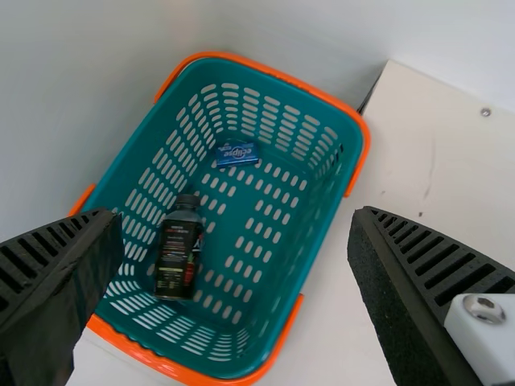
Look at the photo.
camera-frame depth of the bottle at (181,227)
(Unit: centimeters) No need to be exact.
48 centimeters

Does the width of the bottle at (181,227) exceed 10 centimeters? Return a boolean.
false

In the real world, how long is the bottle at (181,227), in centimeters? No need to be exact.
16 centimeters

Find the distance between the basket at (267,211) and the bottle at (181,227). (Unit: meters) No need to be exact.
0.16 meters

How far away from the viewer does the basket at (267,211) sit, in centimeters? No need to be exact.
57 centimeters

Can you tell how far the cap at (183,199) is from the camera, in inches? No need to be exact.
20 inches

